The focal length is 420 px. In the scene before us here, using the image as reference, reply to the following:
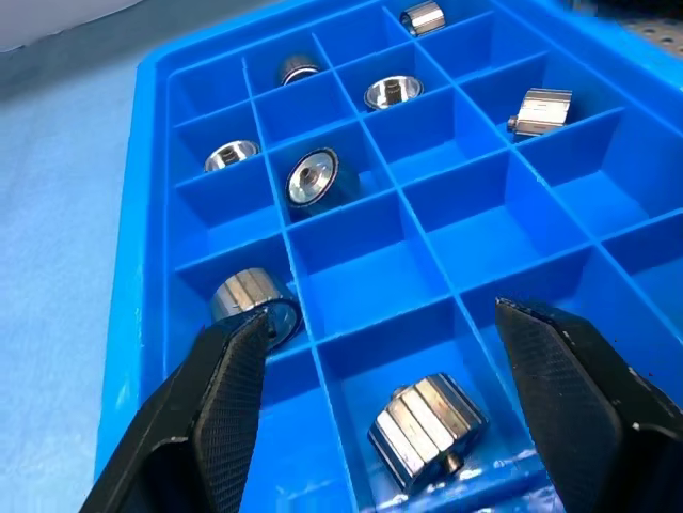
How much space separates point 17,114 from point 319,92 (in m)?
0.35

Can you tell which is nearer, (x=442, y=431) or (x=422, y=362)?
(x=442, y=431)

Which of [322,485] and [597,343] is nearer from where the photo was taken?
[597,343]

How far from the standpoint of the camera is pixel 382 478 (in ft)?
0.48

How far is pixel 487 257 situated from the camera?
19.1cm

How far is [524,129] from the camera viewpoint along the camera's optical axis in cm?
19.8

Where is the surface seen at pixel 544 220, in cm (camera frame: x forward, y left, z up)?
(17.1, -8.2, 1.6)

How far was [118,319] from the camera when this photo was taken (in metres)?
0.14

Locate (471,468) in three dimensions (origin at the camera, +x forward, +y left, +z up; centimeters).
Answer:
(14.1, -4.3, -7.1)

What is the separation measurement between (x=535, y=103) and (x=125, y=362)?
20.1 centimetres

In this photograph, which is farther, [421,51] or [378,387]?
[421,51]

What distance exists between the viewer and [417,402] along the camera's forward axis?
132 millimetres

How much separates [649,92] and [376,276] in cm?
13.3

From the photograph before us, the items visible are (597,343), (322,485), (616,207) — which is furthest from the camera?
(616,207)

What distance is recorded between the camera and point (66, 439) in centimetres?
19.8

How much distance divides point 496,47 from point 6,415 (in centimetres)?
33.8

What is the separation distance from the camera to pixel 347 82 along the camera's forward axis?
0.830 feet

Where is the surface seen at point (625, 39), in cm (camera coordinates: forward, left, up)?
(17.6, -11.9, 9.3)

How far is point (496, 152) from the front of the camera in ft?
0.59

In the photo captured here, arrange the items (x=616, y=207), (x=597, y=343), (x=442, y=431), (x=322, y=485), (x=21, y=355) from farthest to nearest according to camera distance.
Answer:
(x=21, y=355) → (x=616, y=207) → (x=322, y=485) → (x=442, y=431) → (x=597, y=343)

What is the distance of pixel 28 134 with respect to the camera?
38.9 centimetres

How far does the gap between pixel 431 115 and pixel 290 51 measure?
118 mm

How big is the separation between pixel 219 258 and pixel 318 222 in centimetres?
4.5
